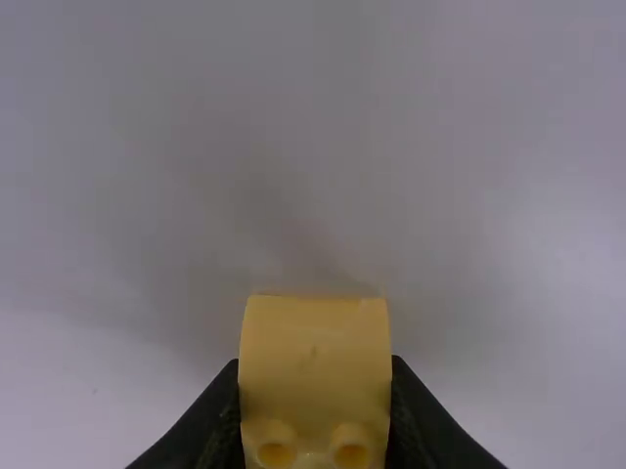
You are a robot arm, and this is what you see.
1. up or down in the picture so the gripper points at the yellow brick near (315,342)
up
2. Along the viewing direction, how far away is the yellow brick near (315,342)?
8.0 centimeters
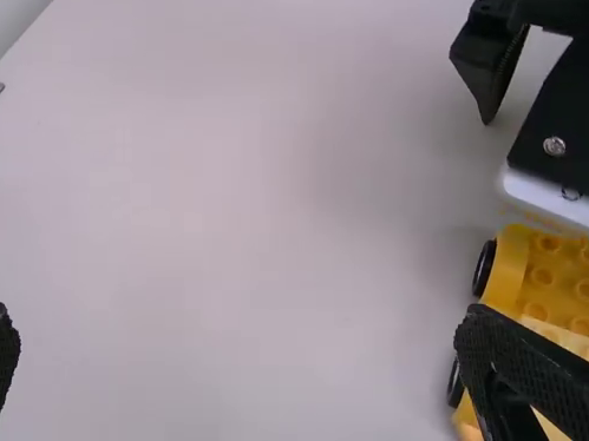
3. Along the viewing direction, how far away is the yellow car near (541,289)?
19.0 centimeters
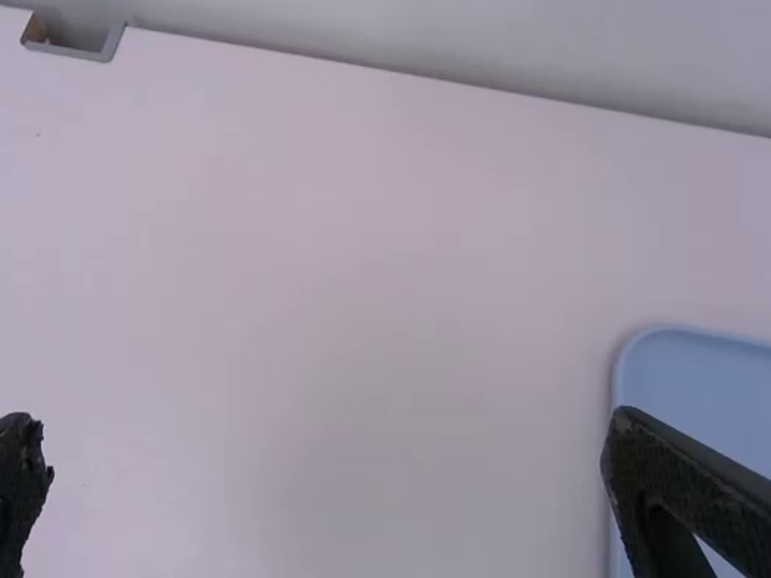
4. Along the viewing direction, how far away is the blue tray near (714,380)?
30.4 centimeters
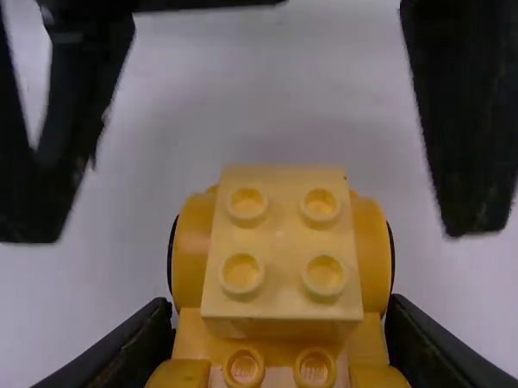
5. Along the viewing direction, how far away is the yellow build near (281,240)?
7.9 centimeters
